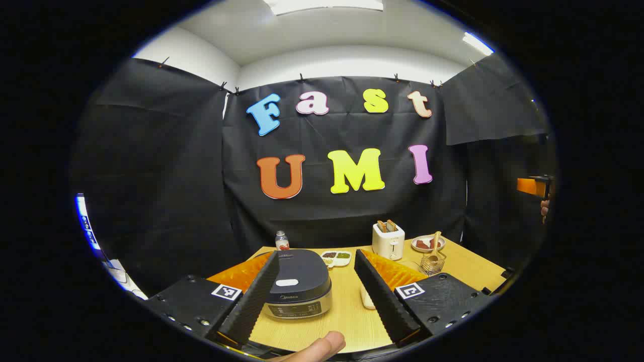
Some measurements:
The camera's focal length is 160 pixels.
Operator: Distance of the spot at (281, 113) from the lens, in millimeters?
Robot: I'd estimate 1005mm.
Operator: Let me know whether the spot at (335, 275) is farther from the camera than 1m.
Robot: no
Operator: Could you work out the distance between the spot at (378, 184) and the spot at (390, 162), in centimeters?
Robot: Roughly 18.8cm.
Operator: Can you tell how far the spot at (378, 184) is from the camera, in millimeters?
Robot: About 960mm.
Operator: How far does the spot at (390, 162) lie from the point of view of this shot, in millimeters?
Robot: 965mm from the camera.
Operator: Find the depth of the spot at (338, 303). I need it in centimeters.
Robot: 37.0cm, roughly.
